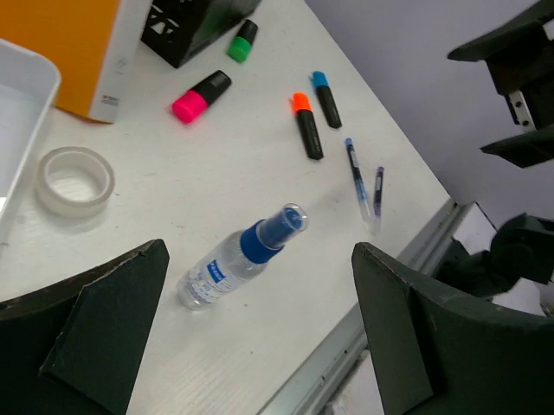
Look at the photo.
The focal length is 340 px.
Which border of the frame, left or right, lies nearest the white compartmented tray near (29, 78)? Left
To approach the tape roll near (81, 159) from the side facing the bottle near (239, 258), do I come in from the right or left, in the camera view? Right
If every pixel's y is replaced by the image height minus y, which side of the tape roll near (81, 159) does the bottle near (239, 258) land on, left or right? Right
